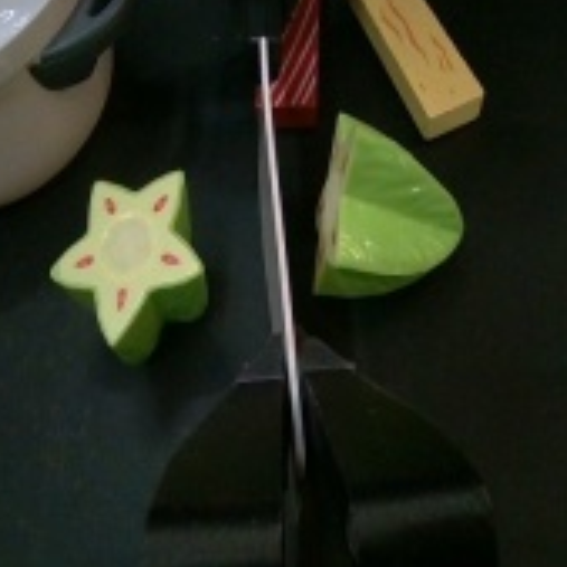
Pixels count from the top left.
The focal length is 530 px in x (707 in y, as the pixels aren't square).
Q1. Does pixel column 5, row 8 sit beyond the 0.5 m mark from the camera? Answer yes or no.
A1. No

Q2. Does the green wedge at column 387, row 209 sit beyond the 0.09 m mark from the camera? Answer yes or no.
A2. Yes

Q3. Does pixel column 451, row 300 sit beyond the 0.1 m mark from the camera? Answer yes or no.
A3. Yes

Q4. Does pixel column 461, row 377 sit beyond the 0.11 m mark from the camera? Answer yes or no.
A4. Yes

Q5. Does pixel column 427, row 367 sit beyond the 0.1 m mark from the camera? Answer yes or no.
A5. Yes

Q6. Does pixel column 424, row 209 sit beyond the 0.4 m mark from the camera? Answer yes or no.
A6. No

